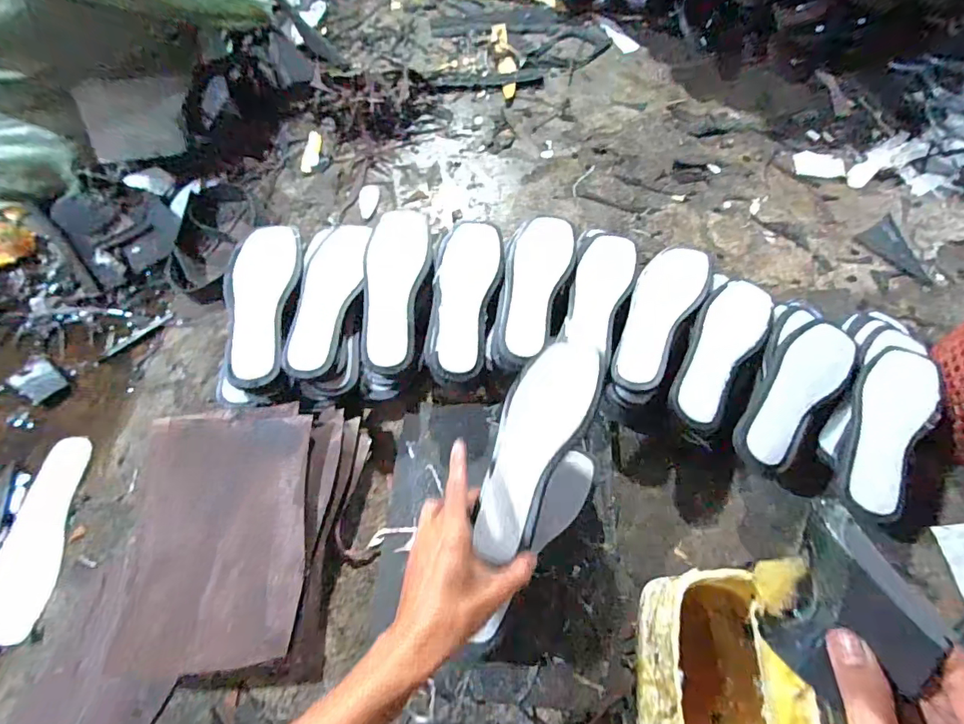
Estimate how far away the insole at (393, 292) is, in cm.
60.6
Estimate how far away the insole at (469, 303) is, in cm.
60.4
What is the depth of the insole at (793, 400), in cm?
56.0
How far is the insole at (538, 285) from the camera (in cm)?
61.8
